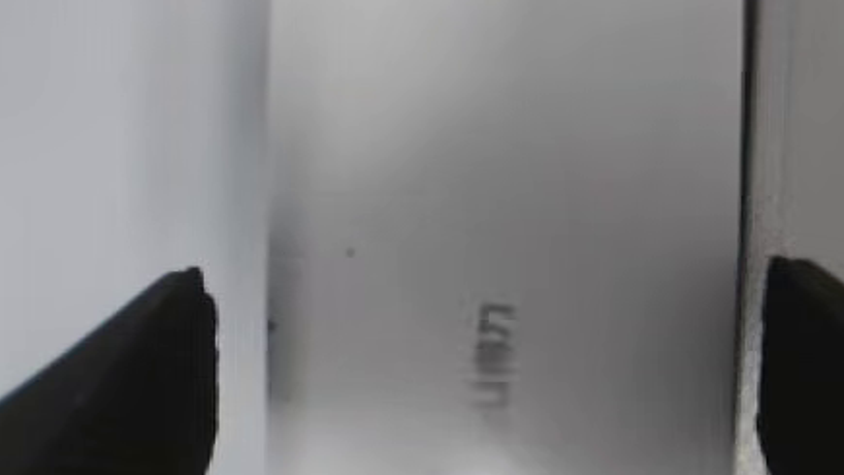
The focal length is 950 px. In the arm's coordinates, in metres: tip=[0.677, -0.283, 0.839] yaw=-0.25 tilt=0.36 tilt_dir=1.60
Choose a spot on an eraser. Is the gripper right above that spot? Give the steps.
Eraser: pixel (499, 185)
Going straight down, the gripper lands at: (503, 263)
Gap right in the image ~ 0.002 m
Gap up in the image ~ 0.018 m
Image right, in the arm's axes = (cos(yaw), sin(yaw)) = (cos(-0.25), sin(-0.25)) = (0.969, -0.247)
Image up, in the arm's axes = (-sin(yaw), cos(yaw)) = (0.247, 0.969)
Move = gap right * image right + gap up * image up = 0.002 * (0.969, -0.247) + 0.018 * (0.247, 0.969) = (0.006, 0.017) m
Goal = tip + move = (0.677, -0.283) + (0.006, 0.017) = (0.683, -0.266) m
Distance to move = sqrt(0.006**2 + 0.017**2) = 0.018 m
Lined up (within 0.02 m)? 0.018 < 0.02, so yes
